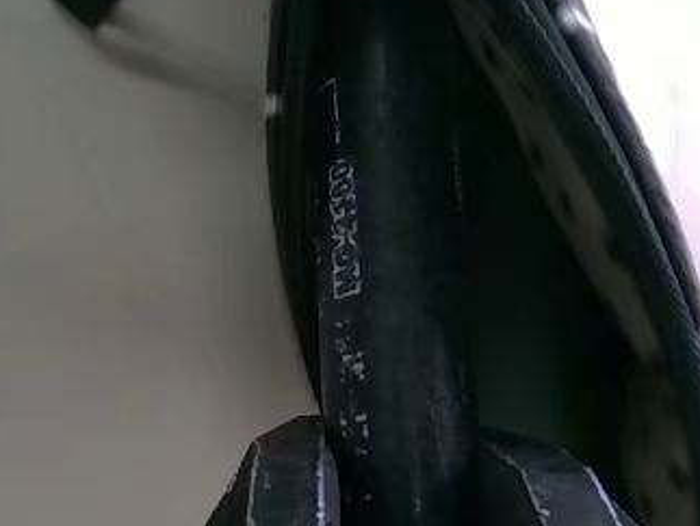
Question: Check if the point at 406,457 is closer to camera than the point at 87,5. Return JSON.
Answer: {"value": true}

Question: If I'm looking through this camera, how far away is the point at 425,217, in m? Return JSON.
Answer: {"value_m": 0.100}

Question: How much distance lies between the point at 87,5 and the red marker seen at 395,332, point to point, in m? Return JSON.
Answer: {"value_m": 0.083}

